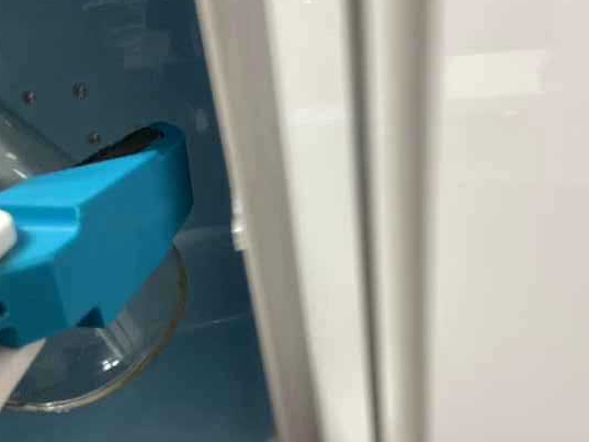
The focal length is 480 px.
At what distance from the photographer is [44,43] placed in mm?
293

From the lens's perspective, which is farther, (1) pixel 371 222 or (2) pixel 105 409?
(2) pixel 105 409

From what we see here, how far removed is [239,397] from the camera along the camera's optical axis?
304mm

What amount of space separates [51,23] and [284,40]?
0.244 m

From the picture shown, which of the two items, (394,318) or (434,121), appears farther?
(394,318)

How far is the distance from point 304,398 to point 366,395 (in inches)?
1.65

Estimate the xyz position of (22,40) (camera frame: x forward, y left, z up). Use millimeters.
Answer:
(291, 162, 108)

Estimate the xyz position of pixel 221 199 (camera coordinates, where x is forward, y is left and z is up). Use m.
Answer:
(0.347, 0.053, 0.016)

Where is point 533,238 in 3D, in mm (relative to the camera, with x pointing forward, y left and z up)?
(75, -38, -3)

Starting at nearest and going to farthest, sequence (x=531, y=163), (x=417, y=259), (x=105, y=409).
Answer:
(x=531, y=163)
(x=417, y=259)
(x=105, y=409)

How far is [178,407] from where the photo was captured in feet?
1.003

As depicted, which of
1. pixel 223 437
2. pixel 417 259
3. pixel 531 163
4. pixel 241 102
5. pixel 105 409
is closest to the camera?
pixel 531 163

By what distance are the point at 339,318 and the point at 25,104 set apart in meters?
0.274

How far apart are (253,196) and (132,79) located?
0.704 feet

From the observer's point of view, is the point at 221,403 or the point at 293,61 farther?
the point at 221,403

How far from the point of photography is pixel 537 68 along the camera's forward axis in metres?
0.067

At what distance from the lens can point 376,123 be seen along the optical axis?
89 millimetres

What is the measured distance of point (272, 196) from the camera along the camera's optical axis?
131 mm

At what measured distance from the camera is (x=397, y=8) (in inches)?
3.13

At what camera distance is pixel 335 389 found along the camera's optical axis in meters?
0.139

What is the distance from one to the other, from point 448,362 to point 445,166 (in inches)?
1.68

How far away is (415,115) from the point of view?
0.085 meters

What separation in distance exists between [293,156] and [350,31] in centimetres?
3.8
